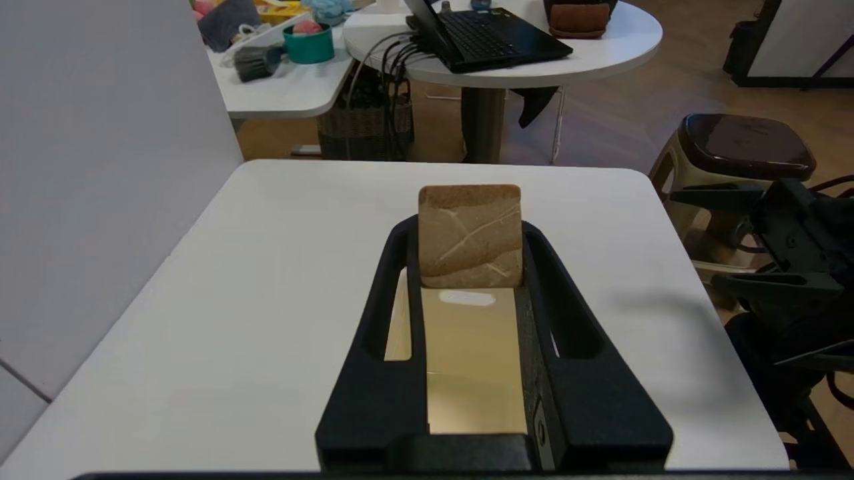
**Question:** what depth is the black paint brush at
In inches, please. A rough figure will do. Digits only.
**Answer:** 34

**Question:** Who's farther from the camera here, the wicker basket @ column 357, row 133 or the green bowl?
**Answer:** wicker basket

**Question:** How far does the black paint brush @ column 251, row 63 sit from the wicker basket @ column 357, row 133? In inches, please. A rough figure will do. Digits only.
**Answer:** 18

